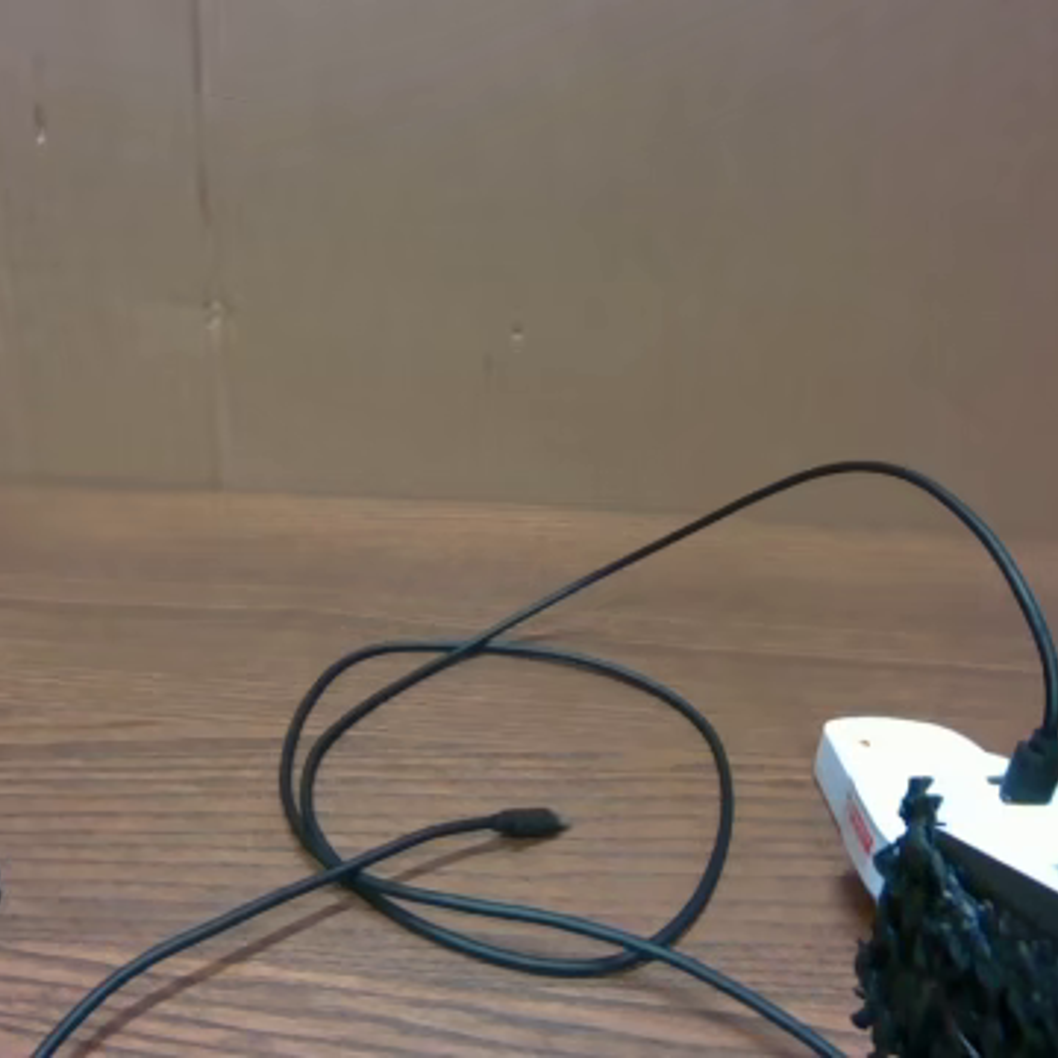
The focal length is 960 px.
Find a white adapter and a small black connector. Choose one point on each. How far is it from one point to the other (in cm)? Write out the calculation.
White adapter: at (1038, 839), depth ≈ 28.5 cm
Small black connector: at (1038, 759), depth ≈ 29.0 cm
Gap across the image ≈ 2.3 cm
Depth gap = 29.0 − 28.5 = 0.5 cm
Total distance = √(gap across the image² + depth gap²) = √(2.3² + 0.5²) = 2.4 cm
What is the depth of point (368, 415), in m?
0.63
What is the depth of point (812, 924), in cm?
32.4
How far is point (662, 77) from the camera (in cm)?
53.3
